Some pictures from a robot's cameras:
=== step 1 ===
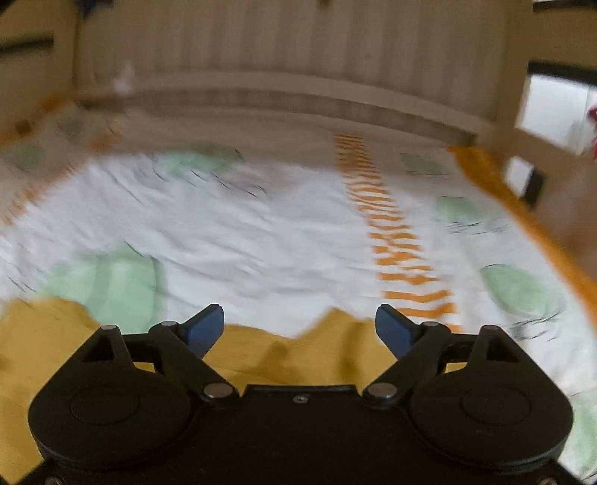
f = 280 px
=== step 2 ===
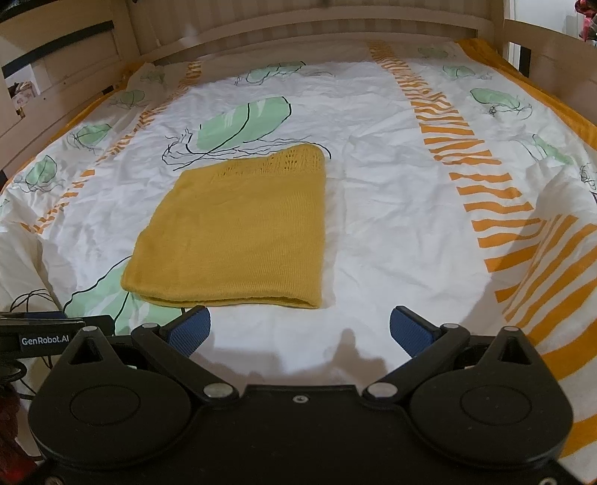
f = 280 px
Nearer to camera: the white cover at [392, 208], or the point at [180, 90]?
The white cover at [392, 208]
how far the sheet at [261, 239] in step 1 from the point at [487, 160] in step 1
About 77.9 cm
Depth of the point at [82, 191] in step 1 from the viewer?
About 47.3 cm
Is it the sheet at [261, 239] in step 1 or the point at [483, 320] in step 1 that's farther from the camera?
The sheet at [261, 239] in step 1
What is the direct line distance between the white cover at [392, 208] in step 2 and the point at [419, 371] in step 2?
About 23.2 cm
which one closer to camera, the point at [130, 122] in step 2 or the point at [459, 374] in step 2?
The point at [459, 374] in step 2
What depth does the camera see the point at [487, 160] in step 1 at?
About 72.4 cm
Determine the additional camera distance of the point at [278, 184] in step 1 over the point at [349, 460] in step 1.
About 51.6 cm
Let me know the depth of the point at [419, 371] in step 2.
About 6.2 cm
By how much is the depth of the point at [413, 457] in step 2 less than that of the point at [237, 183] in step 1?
50.0 cm
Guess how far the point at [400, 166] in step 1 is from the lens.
About 69.3 cm
